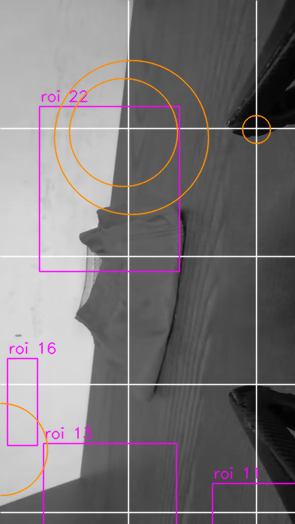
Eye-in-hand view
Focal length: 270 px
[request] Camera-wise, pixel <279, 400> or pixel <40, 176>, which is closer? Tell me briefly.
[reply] Depth-wise, of pixel <279, 400> and pixel <40, 176>, the nearer is pixel <279, 400>.
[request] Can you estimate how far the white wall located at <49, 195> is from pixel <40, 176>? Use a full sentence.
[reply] A straight line from pixel <40, 176> to the white wall located at <49, 195> would be 4.0 cm long.
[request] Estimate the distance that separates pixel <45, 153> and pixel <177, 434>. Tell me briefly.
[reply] Between pixel <45, 153> and pixel <177, 434>, the distance is 53.6 cm.
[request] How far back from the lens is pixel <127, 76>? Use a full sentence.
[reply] From where the picture was taken, pixel <127, 76> is about 59.3 cm away.
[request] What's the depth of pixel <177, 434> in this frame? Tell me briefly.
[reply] Pixel <177, 434> appears at a camera distance of 35.7 cm.
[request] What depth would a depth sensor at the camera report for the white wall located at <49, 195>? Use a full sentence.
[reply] By my estimate, the white wall located at <49, 195> is 53.2 cm from the camera.
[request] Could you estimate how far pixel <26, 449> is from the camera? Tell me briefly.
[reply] Pixel <26, 449> appears at a camera distance of 55.2 cm.
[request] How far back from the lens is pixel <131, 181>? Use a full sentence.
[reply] The distance from the camera to pixel <131, 181> comes out to 53.2 cm.
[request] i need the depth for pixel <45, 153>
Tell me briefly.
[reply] The range from the camera to pixel <45, 153> is 52.2 cm.
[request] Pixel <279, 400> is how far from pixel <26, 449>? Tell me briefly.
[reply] Pixel <26, 449> and pixel <279, 400> are 65.6 cm apart.
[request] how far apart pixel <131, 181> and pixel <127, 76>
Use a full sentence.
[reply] A straight line from pixel <131, 181> to pixel <127, 76> would be 26.5 cm long.
